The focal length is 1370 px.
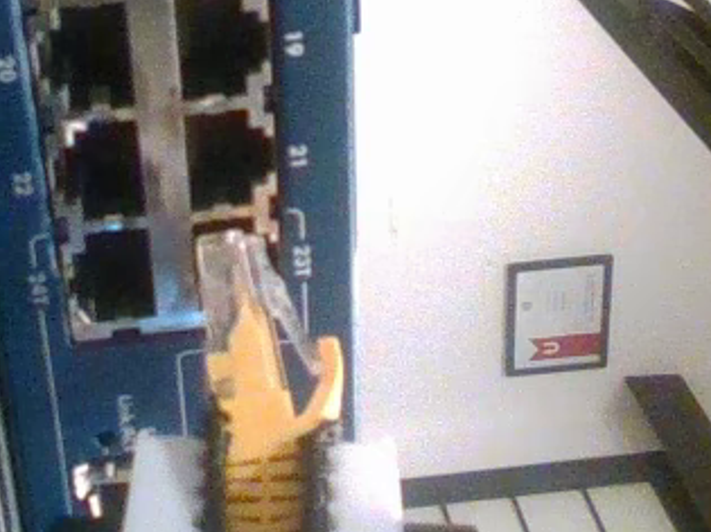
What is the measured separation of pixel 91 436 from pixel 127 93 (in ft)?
0.149

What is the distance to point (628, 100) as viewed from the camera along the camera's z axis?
3.397 meters

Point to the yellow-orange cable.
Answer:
(256,413)

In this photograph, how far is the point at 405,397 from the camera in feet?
12.642

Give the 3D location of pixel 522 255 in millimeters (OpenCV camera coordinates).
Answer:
(437, -28, 3643)

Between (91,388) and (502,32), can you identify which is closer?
(91,388)

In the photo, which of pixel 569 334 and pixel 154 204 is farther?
pixel 569 334

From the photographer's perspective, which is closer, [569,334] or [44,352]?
[44,352]

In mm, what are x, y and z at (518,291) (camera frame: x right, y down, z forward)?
(453, 71, 3888)

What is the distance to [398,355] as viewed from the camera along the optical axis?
3767 mm

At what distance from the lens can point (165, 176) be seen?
0.501 feet

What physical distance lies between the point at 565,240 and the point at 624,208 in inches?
6.70

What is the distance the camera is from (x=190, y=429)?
0.560 feet

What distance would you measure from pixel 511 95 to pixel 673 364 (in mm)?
1187

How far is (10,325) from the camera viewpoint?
158mm

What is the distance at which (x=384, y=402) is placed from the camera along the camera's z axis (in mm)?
3842

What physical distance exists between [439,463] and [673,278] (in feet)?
2.963

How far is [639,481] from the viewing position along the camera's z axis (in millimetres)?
4170

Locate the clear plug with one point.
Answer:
[233,280]
